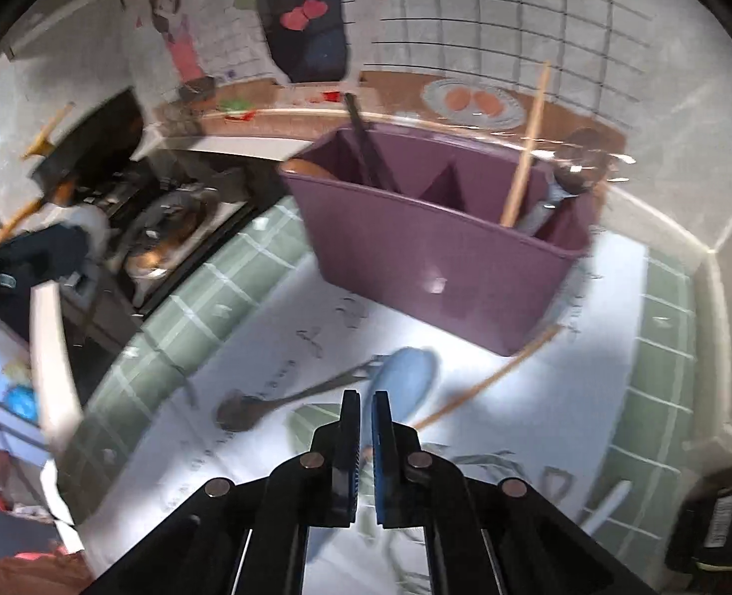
Prompt: distance from camera to the dark metal spoon at (268, 404)?
Response: 20.3 cm

Prompt: Kindly provide the distance between the dark metal spoon at (268, 404) and the tabletop mat at (542, 406).
Response: 19.2 cm

Prompt: how about the light-blue spoon at (408, 378), is it farther than 32 cm from the camera
Response: no

Prompt: The spot at pixel (239, 209) is it farther from camera than the wooden chopstick at (487, 381)?
Response: yes

Prompt: Camera-wise, the tabletop mat at (542, 406) or the spot at pixel (363, 121), which is closer?
Response: the tabletop mat at (542, 406)

Prompt: Where along the depth axis is the spot at pixel (407, 581), counting from the camera?
Response: 12.0 cm

Prompt: Tell me how far into the scene the spot at pixel (161, 264) sits, measured from the camera.
Response: 30.7 cm

Prompt: Estimate the real-world distance between the wooden chopstick at (487, 381) and the light-blue spoon at (408, 378).
Response: 5.5 cm

